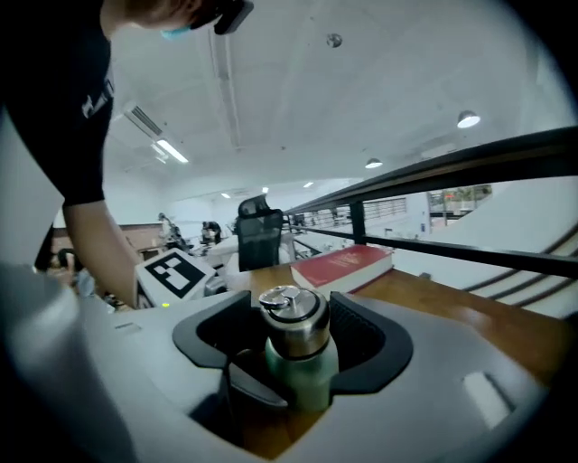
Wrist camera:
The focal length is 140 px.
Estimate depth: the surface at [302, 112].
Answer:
The surface at [302, 112] sits about 268 cm away.
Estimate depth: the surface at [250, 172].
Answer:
The surface at [250, 172] sits about 392 cm away.
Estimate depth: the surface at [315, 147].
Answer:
The surface at [315, 147] sits about 392 cm away.
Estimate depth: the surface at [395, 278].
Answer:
The surface at [395, 278] sits about 28 cm away.
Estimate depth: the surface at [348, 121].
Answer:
The surface at [348, 121] sits about 295 cm away.
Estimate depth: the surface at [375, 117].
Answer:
The surface at [375, 117] sits about 263 cm away.
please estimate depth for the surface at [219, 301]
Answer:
Its depth is about 8 cm.
